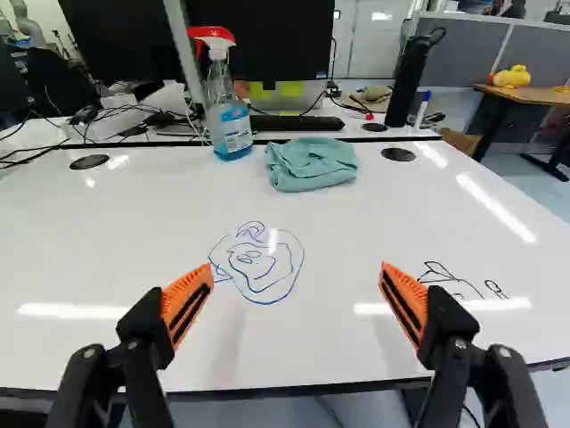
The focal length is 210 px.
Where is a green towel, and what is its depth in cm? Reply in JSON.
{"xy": [313, 167], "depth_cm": 49.9}
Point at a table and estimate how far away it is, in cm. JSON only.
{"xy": [337, 234], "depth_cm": 34.7}
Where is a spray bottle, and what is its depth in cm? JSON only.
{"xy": [230, 127], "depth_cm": 51.8}
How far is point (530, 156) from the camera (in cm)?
226.0
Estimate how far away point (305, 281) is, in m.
0.278
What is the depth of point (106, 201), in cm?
41.9
